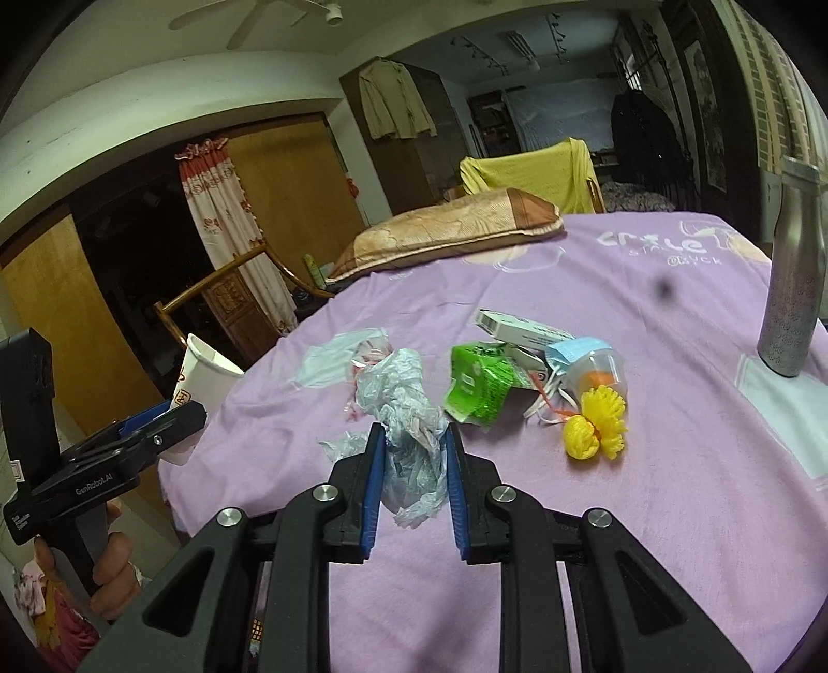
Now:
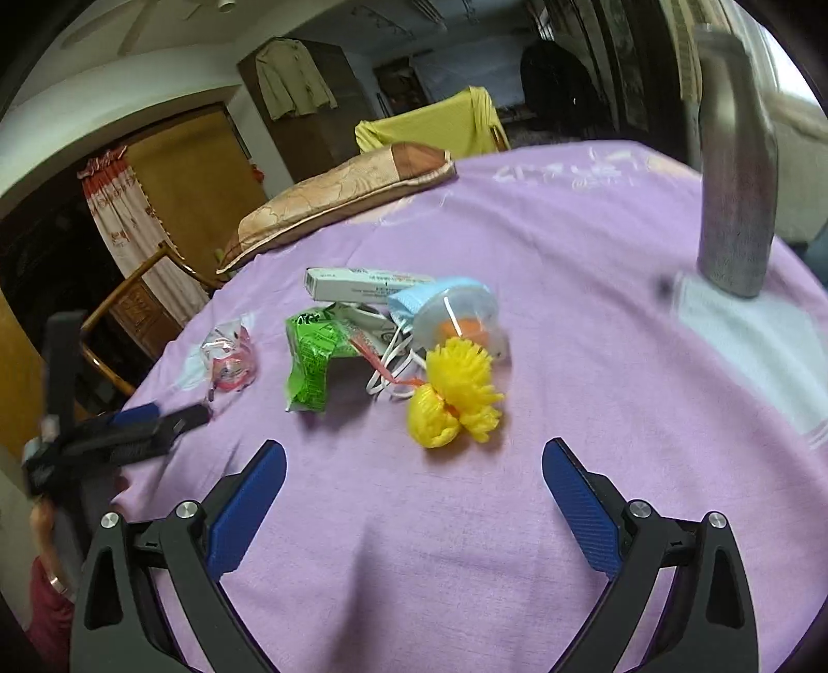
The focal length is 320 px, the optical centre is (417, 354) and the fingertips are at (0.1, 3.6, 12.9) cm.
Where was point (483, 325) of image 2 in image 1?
[616, 379]
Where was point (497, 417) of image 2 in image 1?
[623, 442]
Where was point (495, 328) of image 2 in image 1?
[623, 382]
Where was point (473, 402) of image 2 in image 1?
[611, 430]
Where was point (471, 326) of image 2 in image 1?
[608, 378]
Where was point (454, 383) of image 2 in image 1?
[606, 416]
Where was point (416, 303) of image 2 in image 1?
[571, 355]
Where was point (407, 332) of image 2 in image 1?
[560, 375]
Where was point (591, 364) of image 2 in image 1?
[679, 414]
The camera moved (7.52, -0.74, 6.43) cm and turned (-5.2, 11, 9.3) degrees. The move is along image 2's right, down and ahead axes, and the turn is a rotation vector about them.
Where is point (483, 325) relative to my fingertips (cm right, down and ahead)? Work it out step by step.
Same point in image 1: (616, 379)
Lens distortion: too large to triangulate
Depth: about 18.1 cm
Right of the camera = (x - centre x) * depth / focal length = (483 - 417) * 18.1 / 320 = 3.7 cm
Down from the camera = (y - centre y) * depth / focal length = (325 - 354) * 18.1 / 320 = -1.6 cm
From the fingertips = (right, down, depth) - fingertips = (3.7, -1.6, 18.1) - (0.1, 3.6, 12.9) = (3.6, -5.2, 5.2) cm
Between the fingers? no
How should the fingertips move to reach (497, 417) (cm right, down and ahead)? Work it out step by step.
Same point in image 1: (623, 442)
Lens distortion: too large to triangulate
Depth: about 15.1 cm
Right of the camera: about 3.9 cm
Down from the camera: about 3.1 cm
From the fingertips = (right, down, depth) - fingertips = (3.9, 3.1, 15.1) - (0.1, 3.6, 12.9) = (3.8, -0.5, 2.2) cm
Between the fingers? no
